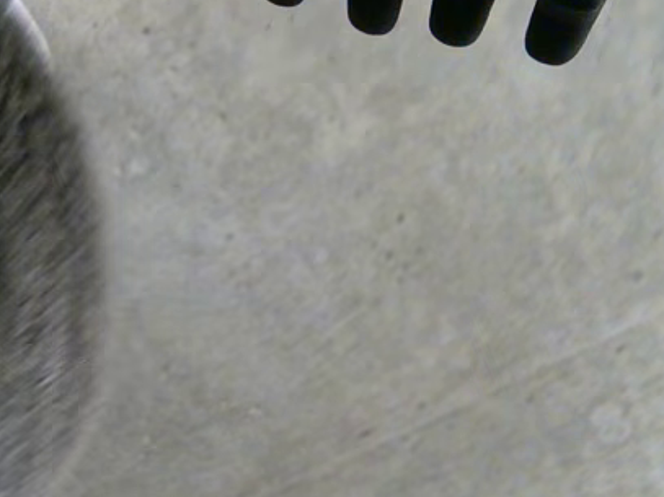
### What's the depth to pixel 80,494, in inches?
28.4 inches

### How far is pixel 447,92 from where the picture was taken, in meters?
0.552 meters

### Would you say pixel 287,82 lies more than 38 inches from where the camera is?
No

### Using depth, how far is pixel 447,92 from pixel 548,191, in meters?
0.145 meters

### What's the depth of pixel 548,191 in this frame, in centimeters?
61.9 centimeters

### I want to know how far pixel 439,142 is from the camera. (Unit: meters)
0.573 meters

